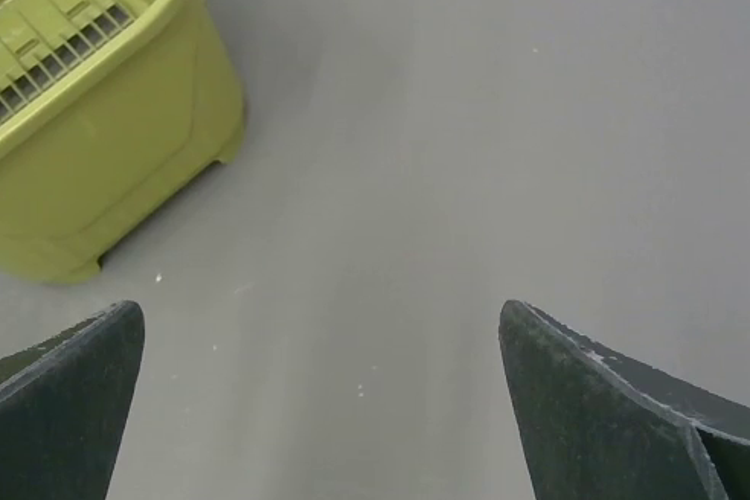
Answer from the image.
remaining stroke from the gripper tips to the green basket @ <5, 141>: 16.7 cm
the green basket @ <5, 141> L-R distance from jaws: left 17.7 cm
